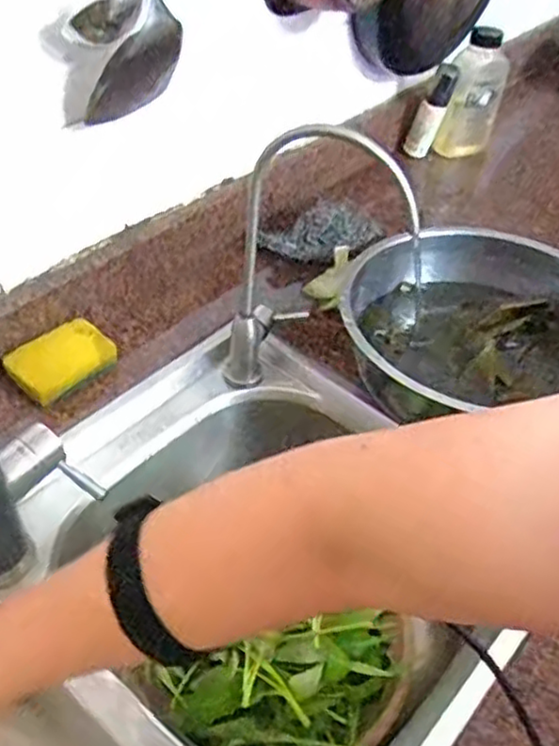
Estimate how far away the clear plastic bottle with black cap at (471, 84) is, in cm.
93.6
